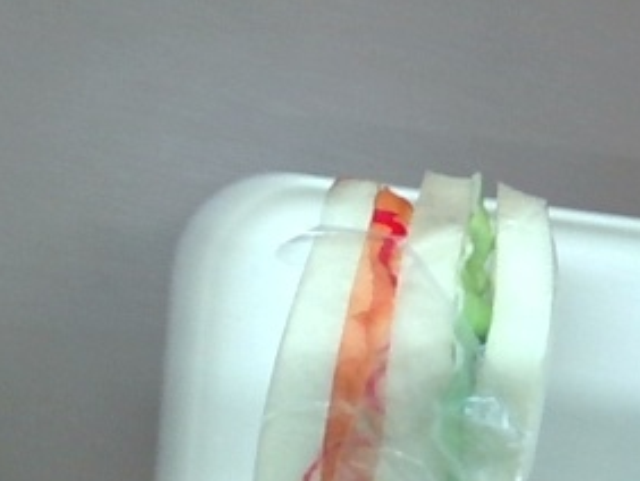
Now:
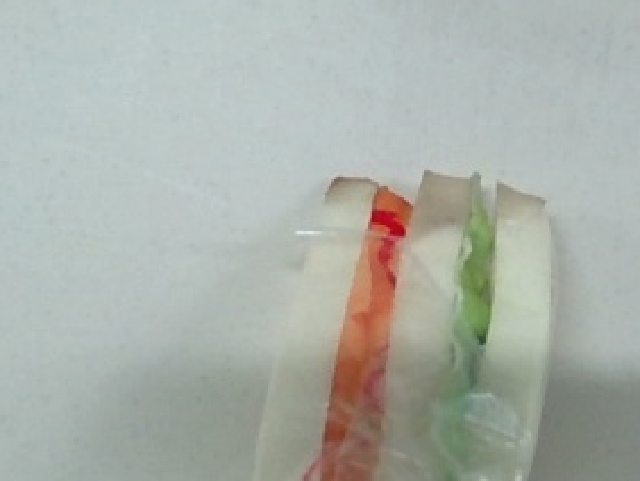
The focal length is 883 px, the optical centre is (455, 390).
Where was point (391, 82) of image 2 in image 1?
out of view
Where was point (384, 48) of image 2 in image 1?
out of view
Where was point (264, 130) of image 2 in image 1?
out of view
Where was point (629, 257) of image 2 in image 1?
out of view
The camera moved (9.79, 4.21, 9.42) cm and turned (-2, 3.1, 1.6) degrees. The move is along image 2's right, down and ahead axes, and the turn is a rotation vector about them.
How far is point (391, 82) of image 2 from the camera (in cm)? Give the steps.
Same point in image 1: out of view, so can't triangulate
Estimated depth ≈ 19.7 cm
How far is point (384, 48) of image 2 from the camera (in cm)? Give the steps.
Same point in image 1: out of view, so can't triangulate
Estimated depth ≈ 19.6 cm
